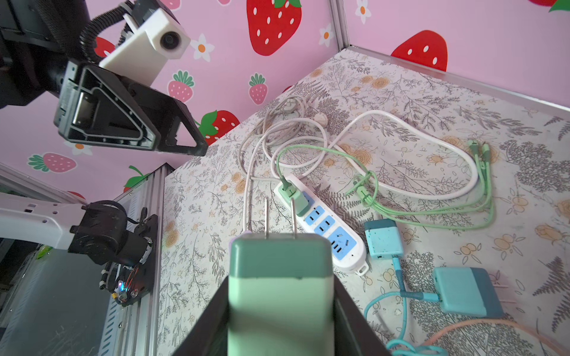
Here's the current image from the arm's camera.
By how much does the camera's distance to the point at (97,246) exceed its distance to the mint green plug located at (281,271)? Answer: around 11.3 in
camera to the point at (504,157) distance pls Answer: around 11.2 in
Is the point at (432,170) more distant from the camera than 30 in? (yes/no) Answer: no
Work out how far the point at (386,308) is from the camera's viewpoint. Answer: around 9.7 in
